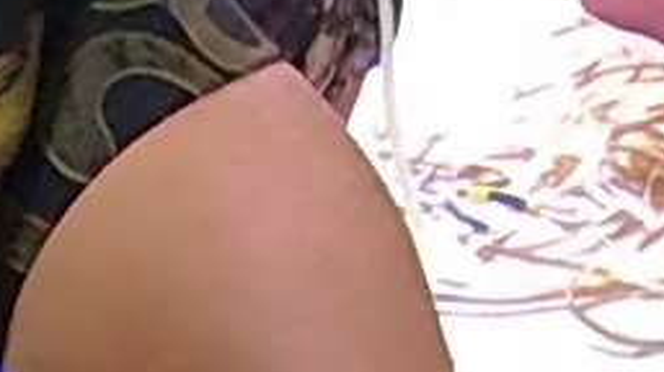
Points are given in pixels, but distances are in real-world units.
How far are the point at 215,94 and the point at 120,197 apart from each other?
0.089 ft

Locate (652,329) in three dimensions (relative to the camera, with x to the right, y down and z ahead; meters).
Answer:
(0.345, 0.155, 1.577)

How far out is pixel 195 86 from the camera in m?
0.259

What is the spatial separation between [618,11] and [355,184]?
2124mm

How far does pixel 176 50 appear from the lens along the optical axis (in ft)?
0.849

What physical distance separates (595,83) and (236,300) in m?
2.081

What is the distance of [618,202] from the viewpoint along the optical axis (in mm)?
1822

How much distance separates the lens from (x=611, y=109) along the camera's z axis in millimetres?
2065

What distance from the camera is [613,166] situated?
189.1cm

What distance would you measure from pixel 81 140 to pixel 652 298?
138.0 cm

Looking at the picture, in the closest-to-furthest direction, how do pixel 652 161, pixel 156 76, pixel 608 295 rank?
pixel 156 76, pixel 608 295, pixel 652 161

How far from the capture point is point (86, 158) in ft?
0.817

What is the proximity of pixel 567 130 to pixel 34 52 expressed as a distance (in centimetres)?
182.0

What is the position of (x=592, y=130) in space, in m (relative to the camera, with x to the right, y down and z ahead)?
(0.349, -0.075, 1.965)

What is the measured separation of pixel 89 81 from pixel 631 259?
4.731ft

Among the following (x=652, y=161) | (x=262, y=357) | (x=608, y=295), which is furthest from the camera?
(x=652, y=161)

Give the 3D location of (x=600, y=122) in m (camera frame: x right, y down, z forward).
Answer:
(0.368, -0.087, 2.010)

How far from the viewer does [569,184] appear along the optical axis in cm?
192.8

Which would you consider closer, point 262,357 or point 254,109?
point 262,357

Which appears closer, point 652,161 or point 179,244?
point 179,244

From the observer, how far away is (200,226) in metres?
0.241

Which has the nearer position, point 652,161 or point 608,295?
point 608,295

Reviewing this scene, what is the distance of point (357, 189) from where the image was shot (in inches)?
10.18
